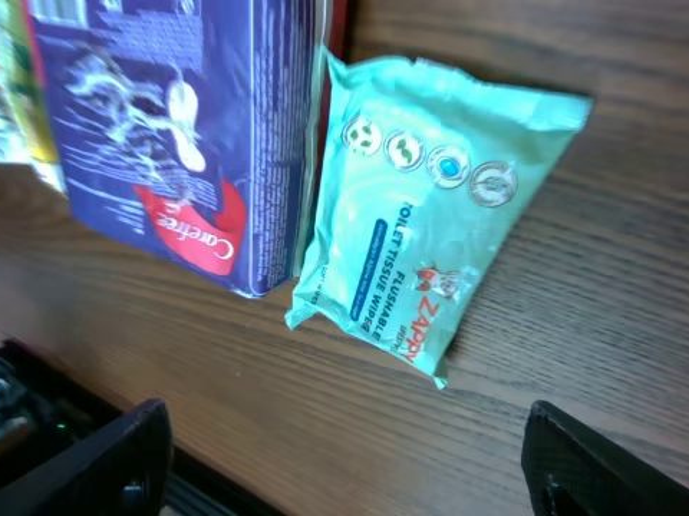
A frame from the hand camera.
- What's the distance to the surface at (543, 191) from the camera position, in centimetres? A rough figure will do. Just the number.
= 16
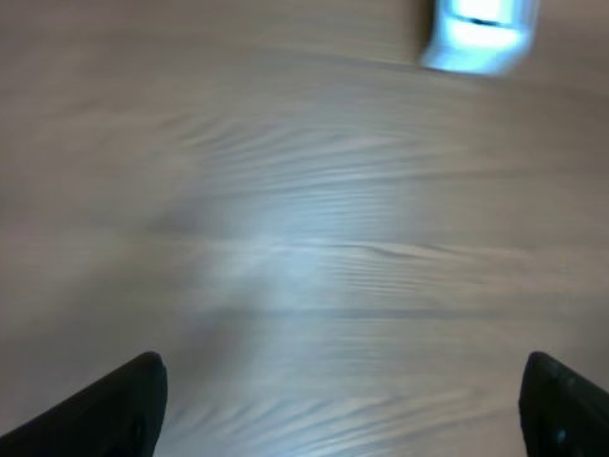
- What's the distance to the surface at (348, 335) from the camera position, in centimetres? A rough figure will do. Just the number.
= 43
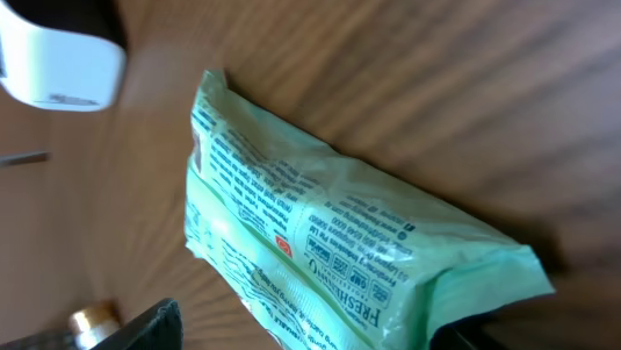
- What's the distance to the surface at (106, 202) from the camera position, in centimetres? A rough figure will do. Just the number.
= 35
